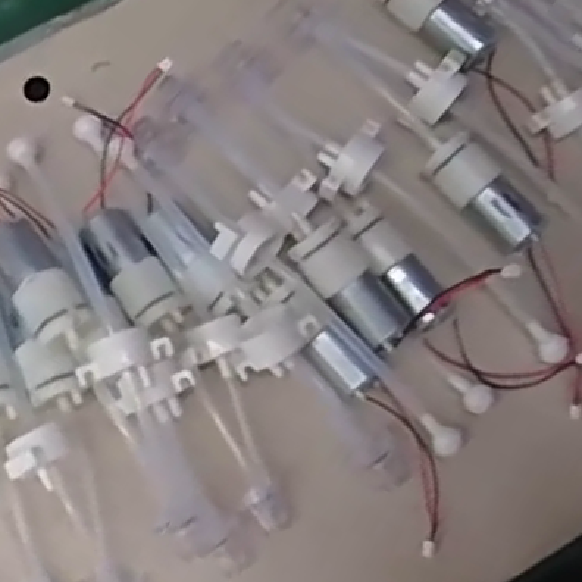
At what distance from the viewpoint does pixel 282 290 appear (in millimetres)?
429

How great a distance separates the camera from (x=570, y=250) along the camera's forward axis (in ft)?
1.541

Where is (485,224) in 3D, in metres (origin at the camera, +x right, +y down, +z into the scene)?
(0.090, -0.031, 0.462)

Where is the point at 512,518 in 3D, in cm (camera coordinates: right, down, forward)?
(9.6, 10.0, 43.9)

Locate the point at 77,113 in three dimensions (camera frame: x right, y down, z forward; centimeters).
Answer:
(-10.5, -8.7, 46.7)

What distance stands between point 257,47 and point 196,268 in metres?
0.118

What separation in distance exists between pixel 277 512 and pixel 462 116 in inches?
8.04

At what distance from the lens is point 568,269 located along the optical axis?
1.543ft

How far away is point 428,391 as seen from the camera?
1.468 feet

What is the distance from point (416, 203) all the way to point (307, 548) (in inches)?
6.47

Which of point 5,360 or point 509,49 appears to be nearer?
point 5,360

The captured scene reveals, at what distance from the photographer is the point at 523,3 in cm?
48.9

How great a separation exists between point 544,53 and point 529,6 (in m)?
0.026

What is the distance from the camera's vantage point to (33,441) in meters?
0.400

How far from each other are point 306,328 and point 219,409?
0.177 feet

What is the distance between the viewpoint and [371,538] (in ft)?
1.403

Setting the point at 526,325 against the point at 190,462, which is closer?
the point at 190,462

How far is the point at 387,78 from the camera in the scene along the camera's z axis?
1.546 feet

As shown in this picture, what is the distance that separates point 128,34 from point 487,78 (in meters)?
0.180

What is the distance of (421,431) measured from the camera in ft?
1.430
